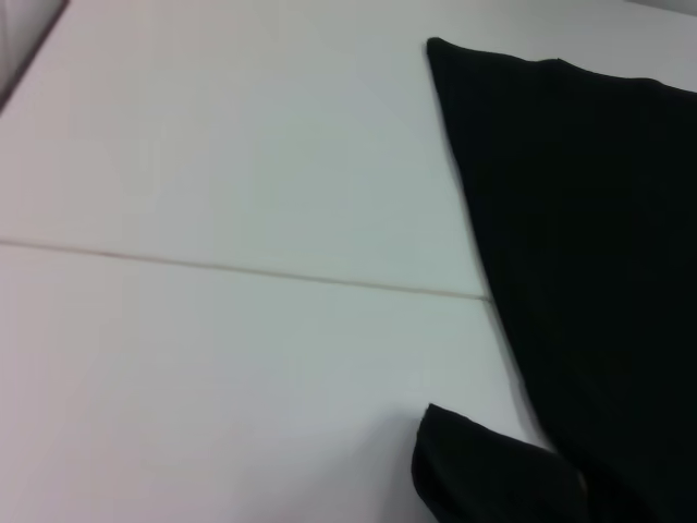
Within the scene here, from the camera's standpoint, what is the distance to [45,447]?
9.72 inches

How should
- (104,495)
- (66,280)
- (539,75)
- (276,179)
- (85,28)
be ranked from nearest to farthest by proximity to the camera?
(104,495), (66,280), (276,179), (85,28), (539,75)

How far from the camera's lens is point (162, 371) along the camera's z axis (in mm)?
283

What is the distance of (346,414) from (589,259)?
199 millimetres

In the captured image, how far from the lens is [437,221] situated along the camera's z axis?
403 millimetres

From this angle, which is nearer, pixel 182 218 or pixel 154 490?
pixel 154 490

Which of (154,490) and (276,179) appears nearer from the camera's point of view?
(154,490)

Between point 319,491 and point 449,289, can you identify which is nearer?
point 319,491

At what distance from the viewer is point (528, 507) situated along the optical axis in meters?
0.259

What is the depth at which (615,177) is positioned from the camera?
0.483 metres

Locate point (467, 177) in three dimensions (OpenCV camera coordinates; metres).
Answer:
(0.084, -0.059, 0.441)

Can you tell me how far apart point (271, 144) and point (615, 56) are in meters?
0.429

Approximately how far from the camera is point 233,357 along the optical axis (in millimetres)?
296

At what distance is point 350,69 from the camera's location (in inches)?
21.00

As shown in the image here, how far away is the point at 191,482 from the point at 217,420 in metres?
0.029

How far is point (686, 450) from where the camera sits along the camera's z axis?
307 mm

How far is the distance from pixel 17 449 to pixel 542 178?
1.177 feet

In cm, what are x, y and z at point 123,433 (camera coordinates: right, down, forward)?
(-8.4, 6.5, 25.8)

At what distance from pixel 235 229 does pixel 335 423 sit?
129mm

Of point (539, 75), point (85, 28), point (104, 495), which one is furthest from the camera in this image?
point (539, 75)

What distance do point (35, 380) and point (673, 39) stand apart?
75.8cm

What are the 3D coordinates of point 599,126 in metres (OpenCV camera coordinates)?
(0.205, -0.110, 0.531)

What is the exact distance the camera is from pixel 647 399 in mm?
326
